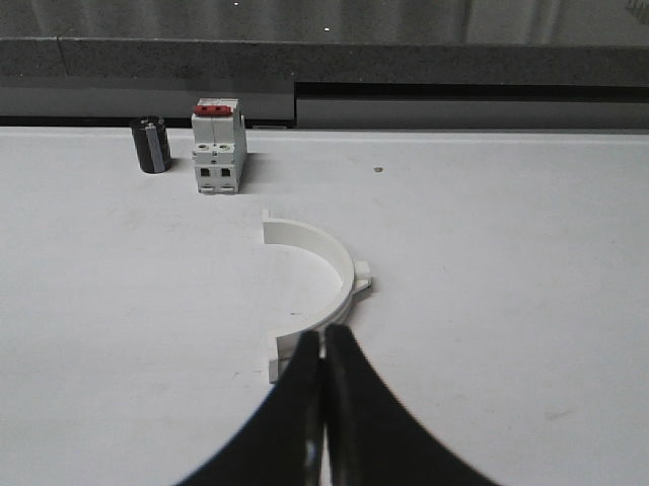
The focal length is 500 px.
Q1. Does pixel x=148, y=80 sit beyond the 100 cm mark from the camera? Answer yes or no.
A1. No

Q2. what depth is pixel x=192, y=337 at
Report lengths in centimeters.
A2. 31.2 cm

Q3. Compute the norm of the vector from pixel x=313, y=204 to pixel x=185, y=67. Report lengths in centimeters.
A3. 20.2 cm

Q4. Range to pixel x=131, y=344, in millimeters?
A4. 307 mm

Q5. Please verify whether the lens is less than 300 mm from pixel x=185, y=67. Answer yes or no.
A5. No

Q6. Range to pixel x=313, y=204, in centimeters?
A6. 43.6 cm

